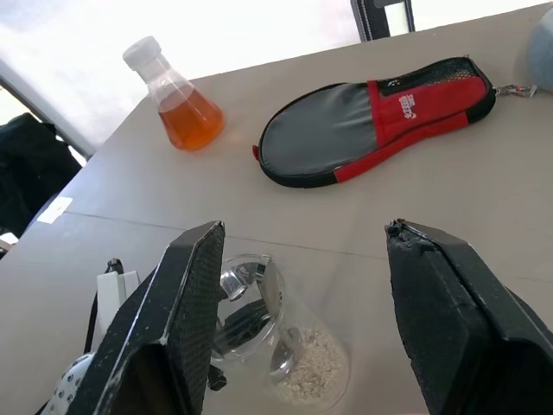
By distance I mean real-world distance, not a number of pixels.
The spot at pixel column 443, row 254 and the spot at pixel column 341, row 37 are 832 millimetres apart.
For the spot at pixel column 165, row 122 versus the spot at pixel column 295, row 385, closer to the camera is the spot at pixel column 295, row 385.
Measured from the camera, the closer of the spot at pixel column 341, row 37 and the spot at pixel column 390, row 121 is the spot at pixel column 390, row 121.
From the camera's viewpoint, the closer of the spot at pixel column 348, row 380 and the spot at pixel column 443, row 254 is the spot at pixel column 443, row 254.
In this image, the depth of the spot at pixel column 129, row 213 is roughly 552 millimetres.
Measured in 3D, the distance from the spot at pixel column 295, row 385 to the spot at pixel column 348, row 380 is 40 millimetres.
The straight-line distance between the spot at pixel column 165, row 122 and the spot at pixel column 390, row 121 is 355 millimetres.
